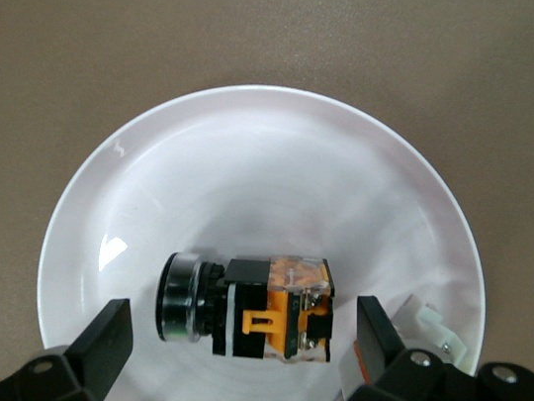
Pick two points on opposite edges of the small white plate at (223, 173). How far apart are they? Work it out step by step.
Real size: about 17.6 cm
Opposite edges: (44, 243), (474, 243)
Apparent size = 474 - 44 = 430 px
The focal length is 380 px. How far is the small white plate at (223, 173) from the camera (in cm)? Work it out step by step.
Distance = focal length * real size / apparent size = 380 * 17.6 / 430 = 15.6 cm
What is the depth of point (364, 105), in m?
0.166
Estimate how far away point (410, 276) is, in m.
0.169
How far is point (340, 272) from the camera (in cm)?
17.2
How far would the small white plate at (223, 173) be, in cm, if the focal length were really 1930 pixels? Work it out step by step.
Distance = focal length * real size / apparent size = 1930 * 17.6 / 430 = 79.0 cm
